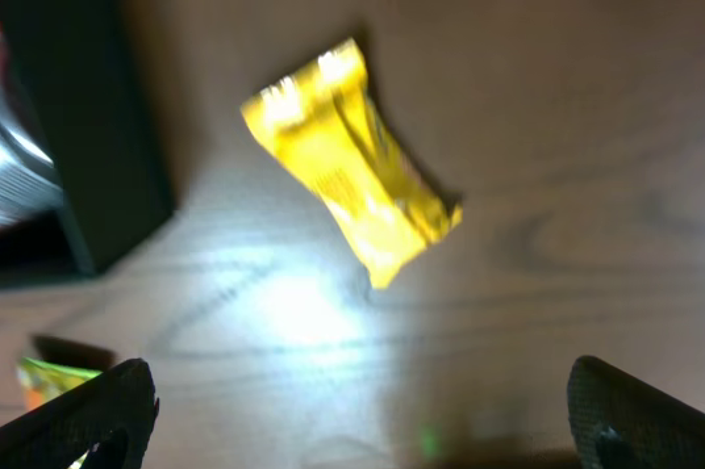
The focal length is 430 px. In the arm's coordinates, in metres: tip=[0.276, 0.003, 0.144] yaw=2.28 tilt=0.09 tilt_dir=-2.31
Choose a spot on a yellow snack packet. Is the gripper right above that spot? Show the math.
Yellow snack packet: at (312, 118)
Spot straight below the gripper: (358, 221)
Gap right in the picture ≈ -0.022 m
Gap up in the picture ≈ 0.049 m
Picture right, in the arm's axes = (cos(yaw), sin(yaw)) = (cos(2.28), sin(2.28)) = (-0.651, 0.759)
Picture up, in the arm's axes = (-sin(yaw), cos(yaw)) = (-0.759, -0.651)
Move = gap right × picture right + gap up × picture up = -0.022 × (-0.651, 0.759) + 0.049 × (-0.759, -0.651) = (-0.023, -0.049) m
Goal = tip + move = (0.276, 0.003) + (-0.023, -0.049) = (0.253, -0.046) m
Distance to move = √((-0.023)² + (-0.049)²) = 0.054 m
Lined up (within 0.02 m)? 0.054 ≥ 0.02, so no
